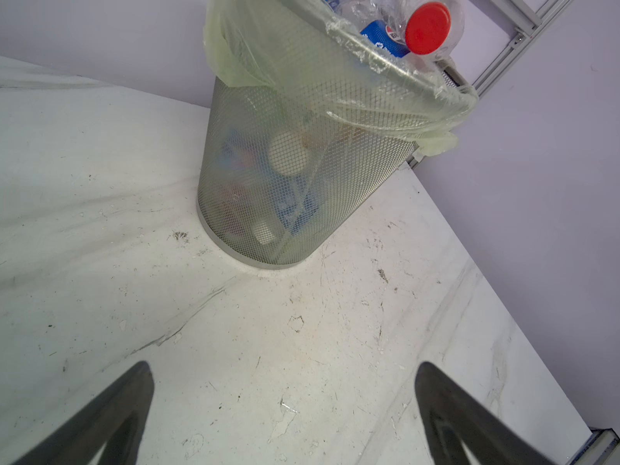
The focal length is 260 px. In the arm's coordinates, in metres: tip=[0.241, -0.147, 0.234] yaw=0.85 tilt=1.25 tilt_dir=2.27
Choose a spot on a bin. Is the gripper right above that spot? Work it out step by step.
Bin: pixel (325, 110)
Spot straight below the gripper: (187, 445)
Gap right in the image ≈ 0.019 m
Gap up in the image ≈ 0.165 m
Image right, in the arm's axes = (cos(yaw), sin(yaw)) = (cos(0.85), sin(0.85)) = (0.660, 0.751)
Image up, in the arm's axes = (-sin(yaw), cos(yaw)) = (-0.751, 0.660)
Move = gap right × image right + gap up × image up = 0.019 × (0.660, 0.751) + 0.165 × (-0.751, 0.660) = (-0.111, 0.123) m
Goal = tip + move = (0.241, -0.147) + (-0.111, 0.123) = (0.130, -0.024) m
Distance to move = √((-0.111)² + 0.123²) = 0.166 m
Lined up (within 0.02 m)? 0.166 ≥ 0.02, so no
